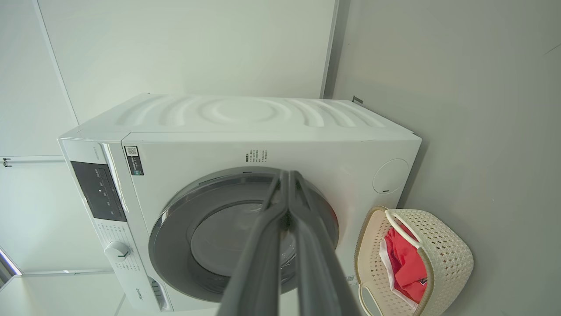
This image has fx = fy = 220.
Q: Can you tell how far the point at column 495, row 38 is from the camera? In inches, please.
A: 15.2 inches
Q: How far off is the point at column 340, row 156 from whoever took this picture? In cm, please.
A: 49.7 centimetres
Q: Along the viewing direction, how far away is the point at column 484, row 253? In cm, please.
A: 41.3 centimetres
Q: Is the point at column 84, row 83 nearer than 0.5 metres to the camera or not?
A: no
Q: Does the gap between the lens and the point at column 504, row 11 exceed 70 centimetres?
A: no
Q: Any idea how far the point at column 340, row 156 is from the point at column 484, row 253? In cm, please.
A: 35.4 centimetres
